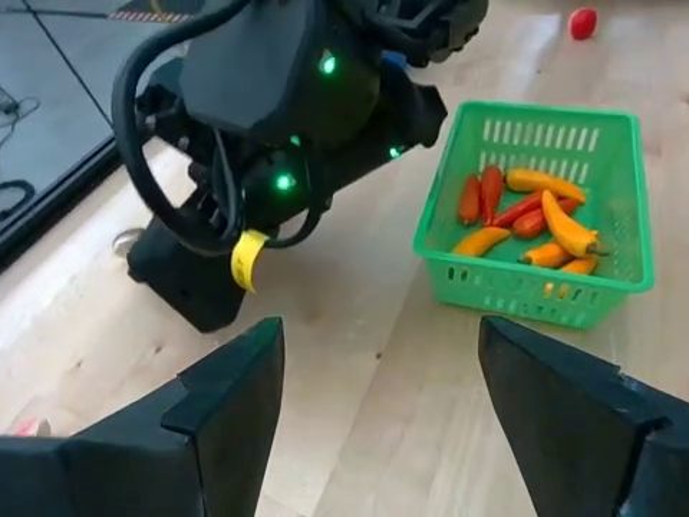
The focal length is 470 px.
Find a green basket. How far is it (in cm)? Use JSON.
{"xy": [577, 144], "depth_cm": 31.8}
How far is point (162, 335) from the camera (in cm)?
29.9
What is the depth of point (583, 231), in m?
0.277
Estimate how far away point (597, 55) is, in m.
0.460
